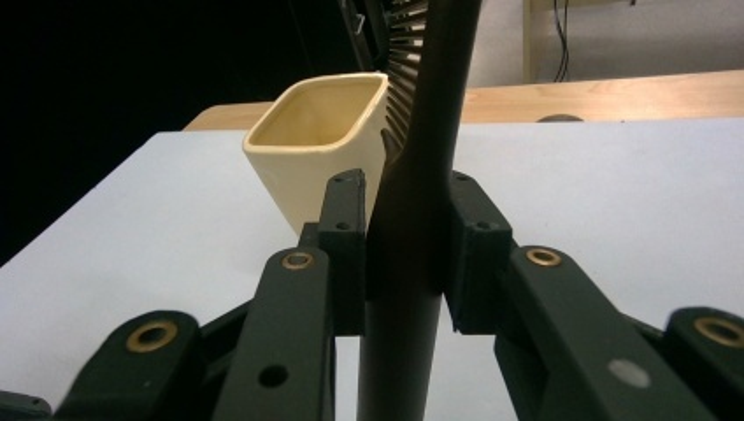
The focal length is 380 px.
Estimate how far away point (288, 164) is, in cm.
21.7
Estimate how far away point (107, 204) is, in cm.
46.4
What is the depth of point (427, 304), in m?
0.09
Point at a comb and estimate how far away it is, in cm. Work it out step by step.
Location: (422, 158)
Edge pixels: (373, 205), (450, 213)
Size in pixels = √((450 − 373)² + (213 − 205)²) = 77 px
Real size ≈ 1.8 cm
Depth = focal length × real size / size in pixels = 380 × 1.8 / 77 = 8.9 cm
